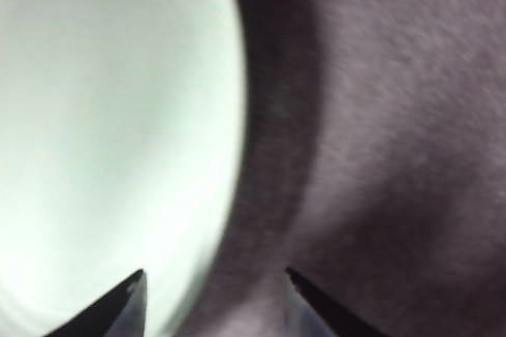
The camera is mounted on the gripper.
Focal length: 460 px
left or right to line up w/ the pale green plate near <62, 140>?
left
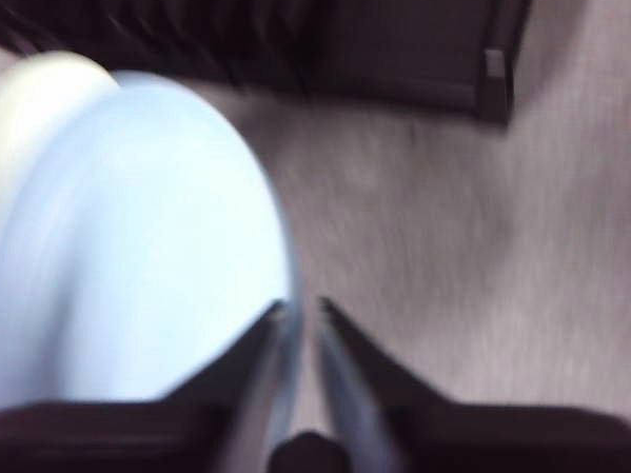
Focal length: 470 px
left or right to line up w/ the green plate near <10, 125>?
left
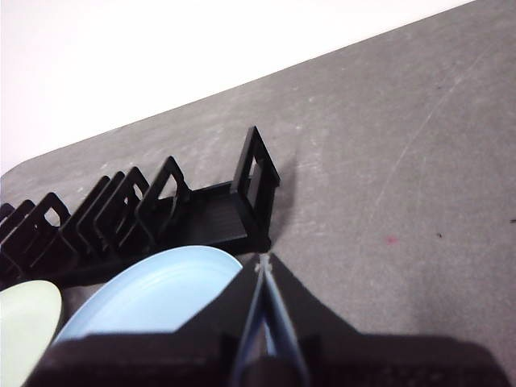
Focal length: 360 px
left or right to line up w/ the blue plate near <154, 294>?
left
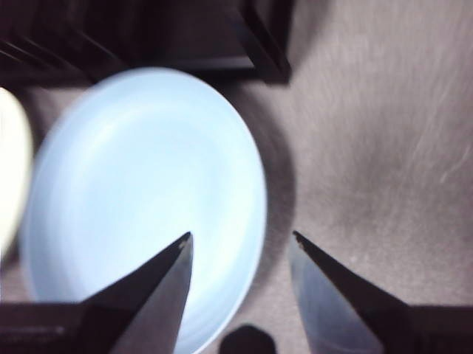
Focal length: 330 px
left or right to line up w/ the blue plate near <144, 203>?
left
